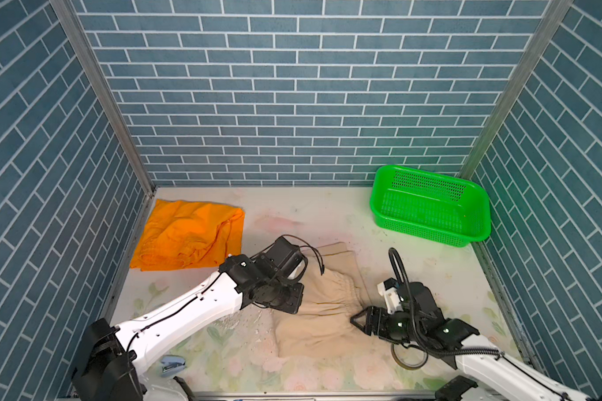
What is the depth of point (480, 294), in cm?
97.2
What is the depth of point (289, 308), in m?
0.69
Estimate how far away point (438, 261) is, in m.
1.05
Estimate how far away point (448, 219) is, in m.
1.15
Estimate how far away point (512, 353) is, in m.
0.86
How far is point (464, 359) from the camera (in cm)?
56.9
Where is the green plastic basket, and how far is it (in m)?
(440, 209), 1.180 m
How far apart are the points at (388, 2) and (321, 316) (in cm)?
81.8
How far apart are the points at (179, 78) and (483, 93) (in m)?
0.92
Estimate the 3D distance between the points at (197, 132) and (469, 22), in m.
0.85
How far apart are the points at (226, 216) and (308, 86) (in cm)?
49.0
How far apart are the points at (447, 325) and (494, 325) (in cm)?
38.9
